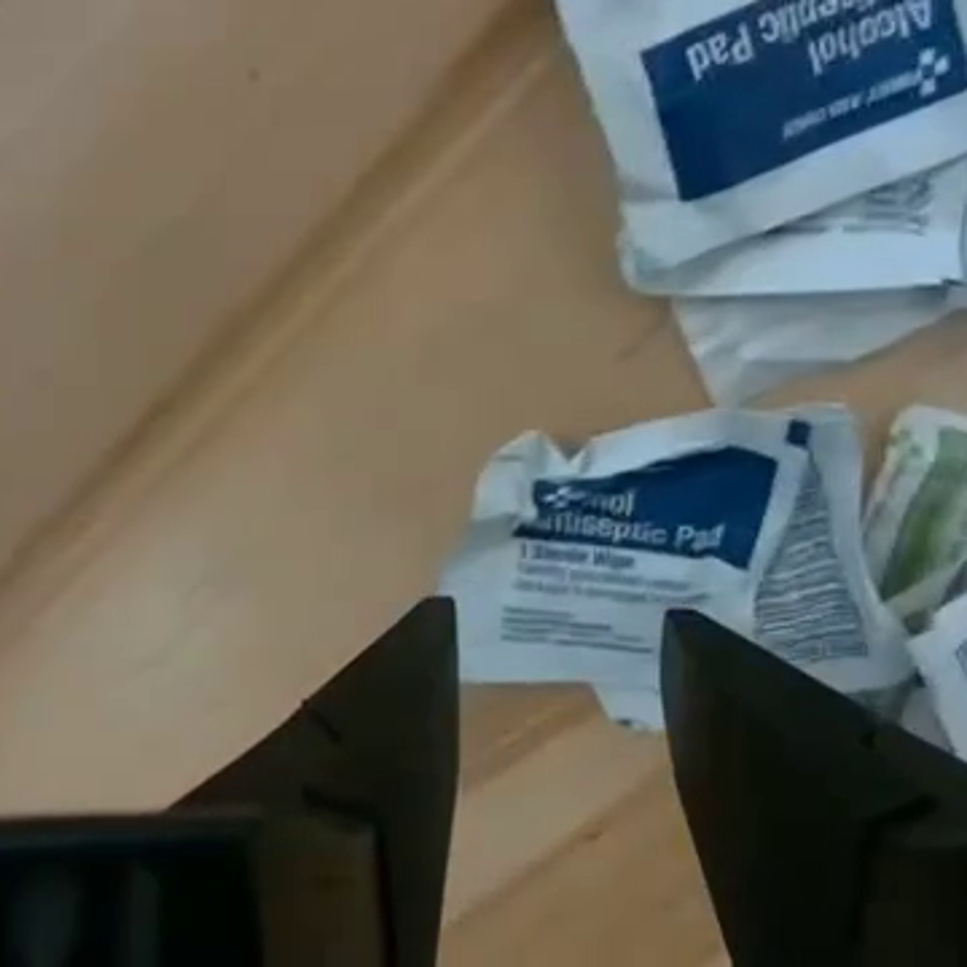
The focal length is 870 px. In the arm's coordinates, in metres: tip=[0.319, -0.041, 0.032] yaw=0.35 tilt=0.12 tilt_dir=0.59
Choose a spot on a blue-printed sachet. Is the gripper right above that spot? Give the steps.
Blue-printed sachet: pixel (659, 525)
Going straight down, the gripper lands at: (543, 576)
Offset right in the image ≈ 0.017 m
Offset up in the image ≈ 0.009 m
Image right, in the arm's axes = (cos(yaw), sin(yaw)) = (cos(0.35), sin(0.35)) = (0.939, 0.343)
Image up, in the arm's axes = (-sin(yaw), cos(yaw)) = (-0.343, 0.939)
Move = offset right × image right + offset up × image up = 0.017 × (0.939, 0.343) + 0.009 × (-0.343, 0.939) = (0.013, 0.014) m
Target = tip + move = (0.319, -0.041) + (0.013, 0.014) = (0.332, -0.027) m
Distance to move = √(0.013² + 0.014²) = 0.019 m
Lined up (within 0.02 m)? 0.019 < 0.02, so yes
